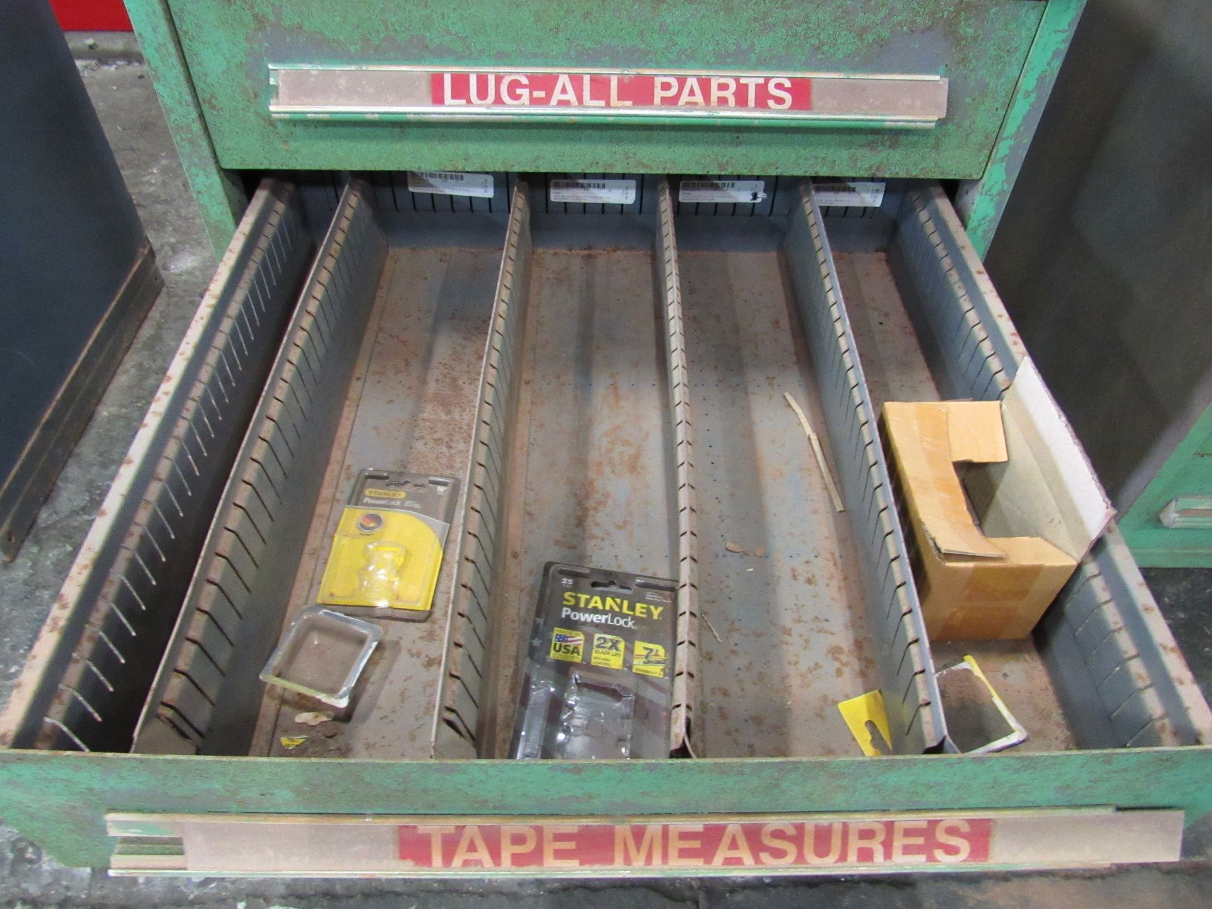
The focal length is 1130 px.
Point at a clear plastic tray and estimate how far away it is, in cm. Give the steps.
Position in the image: (322, 654)
Edge pixels: (262, 680), (382, 629)
Size in the image = sqrt((382 - 262)^2 + (680 - 629)^2) = 130 px
Physical size: about 9.5 cm
Distance from the camera = focal length * physical size / size in the image = 1130 * 9.5 / 130 = 82.6 cm
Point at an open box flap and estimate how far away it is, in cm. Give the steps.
Position in the image: (1043, 474)
Edge pixels: (1018, 367), (1074, 559)
Size in the image = sqrt((1074 - 1018)^2 + (559 - 367)^2) = 200 px
Physical size: about 14.3 cm
Distance from the camera = focal length * physical size / size in the image = 1130 * 14.3 / 200 = 80.8 cm
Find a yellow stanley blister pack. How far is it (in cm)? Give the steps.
Position in the image: (391, 545)
Edge pixels: (363, 605), (422, 474)
Size in the image = sqrt((422 - 363)^2 + (605 - 474)^2) = 144 px
Physical size: about 11.2 cm
Distance from the camera = focal length * physical size / size in the image = 1130 * 11.2 / 144 = 87.9 cm
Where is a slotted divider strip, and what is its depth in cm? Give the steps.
Position in the image: (172, 485)
Edge pixels: (65, 747), (293, 189)
Size in the image = sqrt((293 - 65)^2 + (747 - 189)^2) = 603 px
Physical size: about 41.8 cm
Distance from the camera = focal length * physical size / size in the image = 1130 * 41.8 / 603 = 78.3 cm
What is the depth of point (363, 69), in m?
0.850
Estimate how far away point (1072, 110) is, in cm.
120.4
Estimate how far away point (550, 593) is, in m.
0.862
